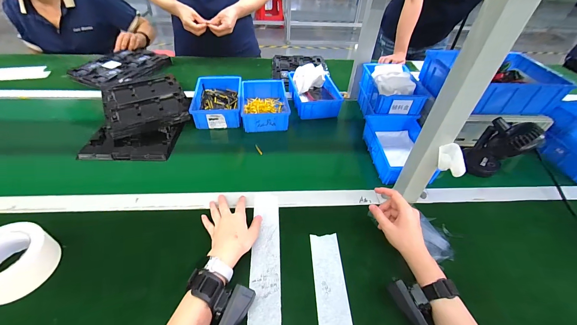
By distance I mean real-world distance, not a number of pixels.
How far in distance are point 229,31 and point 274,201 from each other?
2.385 ft

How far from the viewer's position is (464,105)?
38.9cm

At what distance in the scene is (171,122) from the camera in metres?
0.71

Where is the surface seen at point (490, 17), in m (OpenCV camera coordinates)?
(0.248, -0.179, 0.317)

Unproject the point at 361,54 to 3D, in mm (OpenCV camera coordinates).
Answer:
(228, -339, 806)

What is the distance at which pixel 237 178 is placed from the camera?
88.9 cm

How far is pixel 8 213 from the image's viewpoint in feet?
1.61

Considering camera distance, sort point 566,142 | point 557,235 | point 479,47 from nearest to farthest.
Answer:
1. point 479,47
2. point 557,235
3. point 566,142

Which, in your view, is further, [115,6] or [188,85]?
[115,6]

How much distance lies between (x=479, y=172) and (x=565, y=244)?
0.24m

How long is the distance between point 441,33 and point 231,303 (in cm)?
153.2

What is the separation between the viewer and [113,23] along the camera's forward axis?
45.79 inches

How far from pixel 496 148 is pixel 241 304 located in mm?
670

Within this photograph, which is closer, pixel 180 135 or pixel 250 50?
pixel 180 135

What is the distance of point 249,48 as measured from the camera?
1.15 m

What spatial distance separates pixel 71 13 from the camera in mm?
1075

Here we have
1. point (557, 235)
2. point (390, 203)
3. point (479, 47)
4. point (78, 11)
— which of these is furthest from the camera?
point (78, 11)

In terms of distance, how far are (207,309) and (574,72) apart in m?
2.25

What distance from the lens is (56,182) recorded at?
0.90 m

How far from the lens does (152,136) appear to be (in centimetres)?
68.2

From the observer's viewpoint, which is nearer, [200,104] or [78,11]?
[200,104]

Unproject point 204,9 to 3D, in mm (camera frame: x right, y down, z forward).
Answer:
(-314, -569, 962)

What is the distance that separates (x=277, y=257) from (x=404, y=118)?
19.96 inches
